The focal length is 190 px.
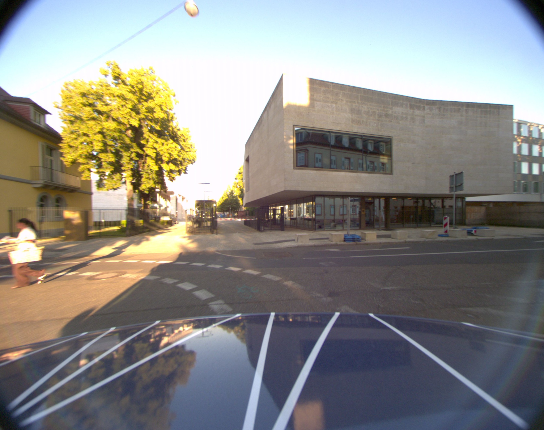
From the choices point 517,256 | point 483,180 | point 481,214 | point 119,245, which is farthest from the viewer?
point 481,214

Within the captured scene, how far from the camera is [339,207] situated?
33676 millimetres

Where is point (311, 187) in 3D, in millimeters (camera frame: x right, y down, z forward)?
(2545, -1988, 12665)

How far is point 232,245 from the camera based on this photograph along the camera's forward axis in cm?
1099

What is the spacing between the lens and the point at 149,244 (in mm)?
11341

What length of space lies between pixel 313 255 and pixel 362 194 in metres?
8.45

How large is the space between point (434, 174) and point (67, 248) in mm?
25305

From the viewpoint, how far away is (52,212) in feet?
49.9

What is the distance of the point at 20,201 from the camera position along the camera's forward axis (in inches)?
497

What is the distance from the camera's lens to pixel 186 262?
7316 millimetres

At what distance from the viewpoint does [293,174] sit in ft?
40.3

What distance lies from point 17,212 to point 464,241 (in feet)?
90.9

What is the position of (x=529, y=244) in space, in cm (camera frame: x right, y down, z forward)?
(1338, 144, 997)

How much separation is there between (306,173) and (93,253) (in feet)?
40.6

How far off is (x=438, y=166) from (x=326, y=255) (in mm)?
14265

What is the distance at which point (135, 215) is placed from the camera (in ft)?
48.4

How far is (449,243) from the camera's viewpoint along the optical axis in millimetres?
10853

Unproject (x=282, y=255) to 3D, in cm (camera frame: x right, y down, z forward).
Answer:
(42, 166, 825)

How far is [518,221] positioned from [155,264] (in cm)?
3002

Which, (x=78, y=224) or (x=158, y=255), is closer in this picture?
(x=158, y=255)

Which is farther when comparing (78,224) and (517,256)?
(78,224)

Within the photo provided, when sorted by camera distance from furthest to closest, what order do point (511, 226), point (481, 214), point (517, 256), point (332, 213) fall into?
point (332, 213)
point (481, 214)
point (511, 226)
point (517, 256)

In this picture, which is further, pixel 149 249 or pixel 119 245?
pixel 119 245
